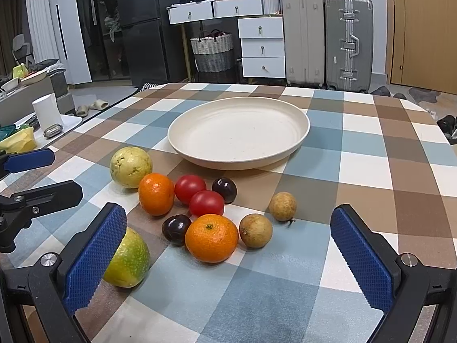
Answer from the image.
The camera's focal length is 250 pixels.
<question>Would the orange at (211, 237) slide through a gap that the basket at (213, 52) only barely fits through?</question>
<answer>Yes.</answer>
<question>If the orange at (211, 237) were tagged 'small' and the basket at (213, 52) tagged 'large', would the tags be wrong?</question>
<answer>No.</answer>
